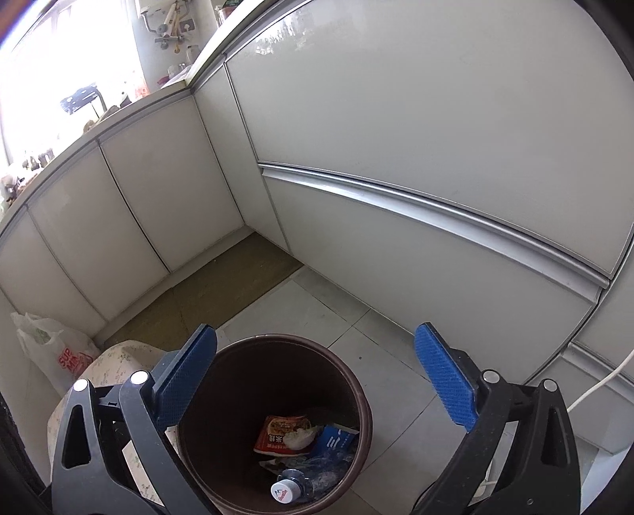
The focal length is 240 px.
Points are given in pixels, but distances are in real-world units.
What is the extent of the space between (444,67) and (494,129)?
7.6cm

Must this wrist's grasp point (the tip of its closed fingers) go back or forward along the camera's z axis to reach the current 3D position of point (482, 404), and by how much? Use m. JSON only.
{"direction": "back", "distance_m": 0.076}

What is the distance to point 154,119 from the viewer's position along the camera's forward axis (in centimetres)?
63.4

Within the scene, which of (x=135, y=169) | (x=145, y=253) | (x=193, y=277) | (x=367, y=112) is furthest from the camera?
(x=193, y=277)

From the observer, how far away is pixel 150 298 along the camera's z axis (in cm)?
89.5

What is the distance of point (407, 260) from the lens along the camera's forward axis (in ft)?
1.223

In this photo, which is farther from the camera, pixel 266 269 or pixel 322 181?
pixel 266 269

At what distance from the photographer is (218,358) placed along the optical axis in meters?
0.318

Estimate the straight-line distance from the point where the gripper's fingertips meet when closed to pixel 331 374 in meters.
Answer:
0.221

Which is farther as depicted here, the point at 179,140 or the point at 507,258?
the point at 179,140

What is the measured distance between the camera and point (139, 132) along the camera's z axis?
0.619m

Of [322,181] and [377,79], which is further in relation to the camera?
[322,181]

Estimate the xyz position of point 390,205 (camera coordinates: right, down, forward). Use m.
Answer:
(0.104, -0.076, 0.334)

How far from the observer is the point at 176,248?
0.896 meters

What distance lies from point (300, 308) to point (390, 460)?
0.507m

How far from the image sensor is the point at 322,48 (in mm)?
241

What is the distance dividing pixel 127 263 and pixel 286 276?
66.6 cm

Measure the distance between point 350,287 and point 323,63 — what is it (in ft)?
1.588

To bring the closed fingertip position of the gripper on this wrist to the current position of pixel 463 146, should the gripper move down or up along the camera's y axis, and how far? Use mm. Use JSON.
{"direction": "up", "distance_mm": 151}

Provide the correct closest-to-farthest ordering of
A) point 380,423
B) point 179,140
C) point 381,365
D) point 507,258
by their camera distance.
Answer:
point 507,258 < point 380,423 < point 381,365 < point 179,140

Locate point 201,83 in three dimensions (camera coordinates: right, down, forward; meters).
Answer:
(-0.379, -0.574, 0.582)

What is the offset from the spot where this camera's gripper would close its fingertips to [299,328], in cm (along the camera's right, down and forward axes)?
(-5.3, 16.5, 55.4)

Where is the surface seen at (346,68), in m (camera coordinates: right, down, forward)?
(0.038, -0.242, 0.241)

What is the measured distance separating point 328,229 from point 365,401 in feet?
1.191

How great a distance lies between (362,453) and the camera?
0.184 metres

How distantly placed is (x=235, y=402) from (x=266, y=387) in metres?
0.063

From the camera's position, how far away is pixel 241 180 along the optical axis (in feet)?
2.521
